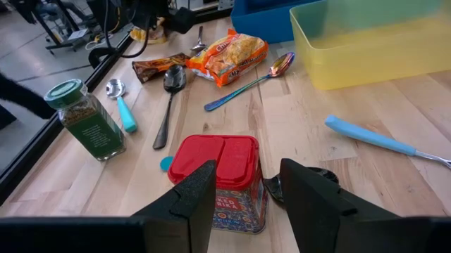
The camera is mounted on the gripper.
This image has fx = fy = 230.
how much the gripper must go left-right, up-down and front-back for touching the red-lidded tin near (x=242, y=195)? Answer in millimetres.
left by 0 millimetres, then down by 42 millimetres, then forward by 36 millimetres
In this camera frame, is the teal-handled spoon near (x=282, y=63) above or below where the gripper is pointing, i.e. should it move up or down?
up
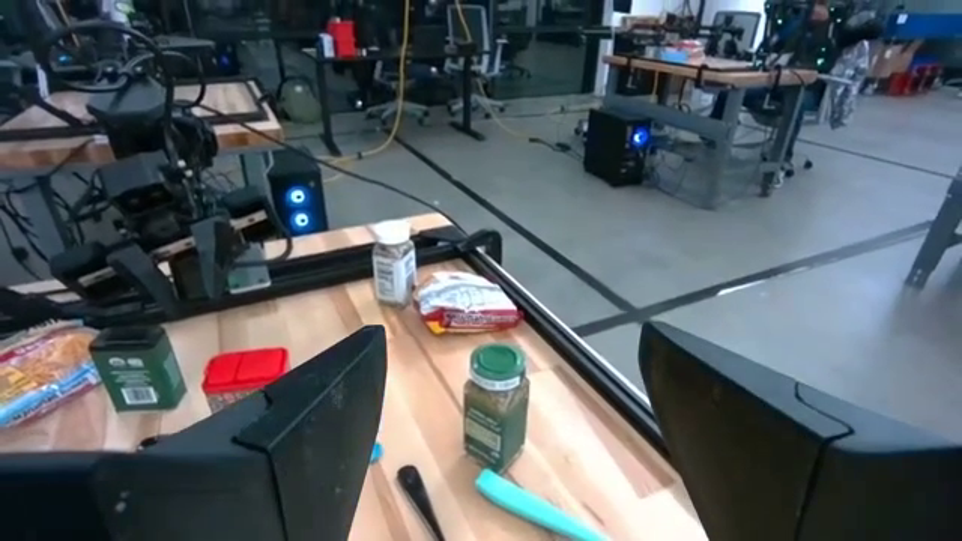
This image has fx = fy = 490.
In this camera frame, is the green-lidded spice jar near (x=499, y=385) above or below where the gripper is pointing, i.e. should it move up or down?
down
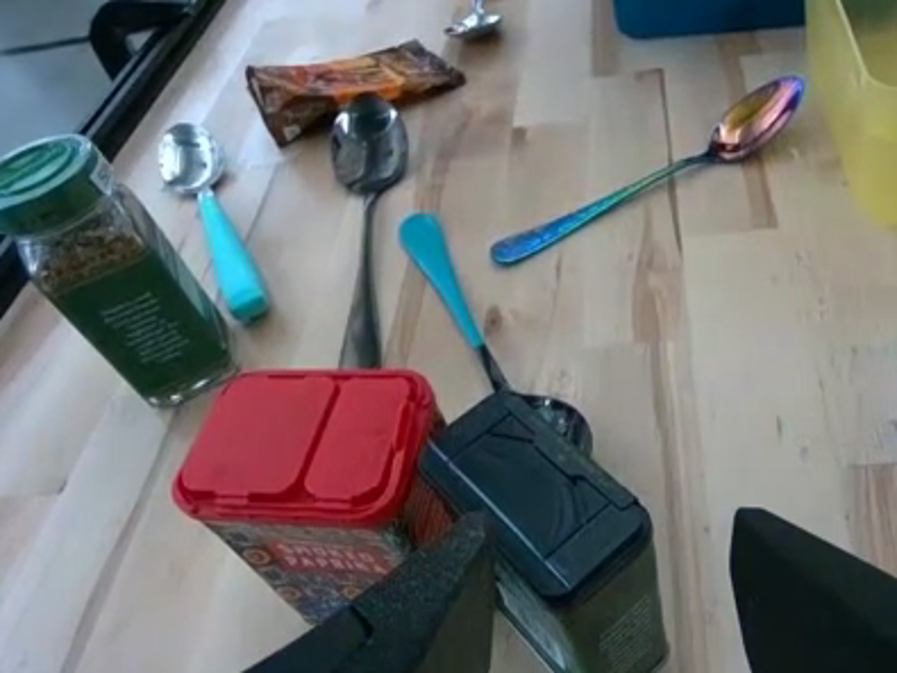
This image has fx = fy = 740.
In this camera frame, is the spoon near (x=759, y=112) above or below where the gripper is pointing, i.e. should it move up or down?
up
